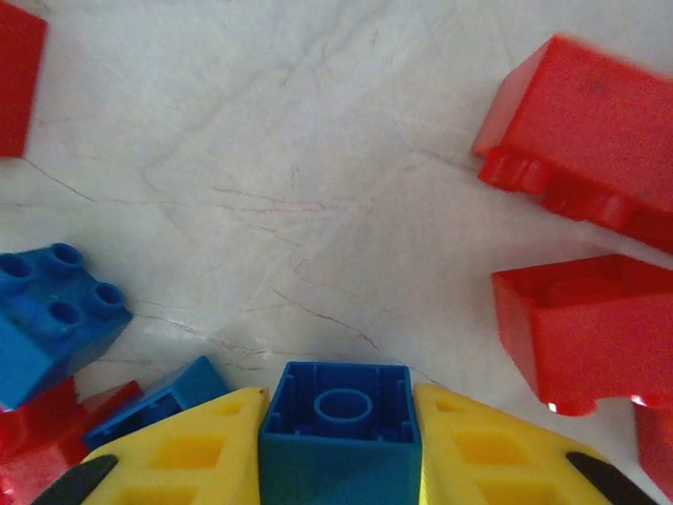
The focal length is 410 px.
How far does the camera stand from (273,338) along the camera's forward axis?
11.8 cm

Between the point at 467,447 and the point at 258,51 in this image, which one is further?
the point at 258,51

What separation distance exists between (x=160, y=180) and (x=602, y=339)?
0.110 metres

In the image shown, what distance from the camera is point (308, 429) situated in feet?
0.315

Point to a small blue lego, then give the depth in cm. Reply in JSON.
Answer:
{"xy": [339, 438], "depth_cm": 8.2}

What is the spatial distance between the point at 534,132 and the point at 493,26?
0.136 ft

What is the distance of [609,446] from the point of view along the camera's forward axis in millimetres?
110

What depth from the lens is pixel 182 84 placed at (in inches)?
4.25

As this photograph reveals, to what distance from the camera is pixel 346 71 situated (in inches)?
4.01

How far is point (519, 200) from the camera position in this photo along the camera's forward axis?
0.102 meters

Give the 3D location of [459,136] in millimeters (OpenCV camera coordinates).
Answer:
(31, -29, 101)

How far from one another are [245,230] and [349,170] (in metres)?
0.033

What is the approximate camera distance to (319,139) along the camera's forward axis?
0.106 m

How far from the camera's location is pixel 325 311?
4.49 inches

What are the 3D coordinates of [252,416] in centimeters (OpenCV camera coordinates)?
(-1.5, 3.0, 7.7)

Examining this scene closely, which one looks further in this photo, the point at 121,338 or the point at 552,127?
the point at 121,338

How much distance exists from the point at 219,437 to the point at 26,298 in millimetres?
64

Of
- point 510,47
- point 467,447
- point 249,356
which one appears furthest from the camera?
point 249,356
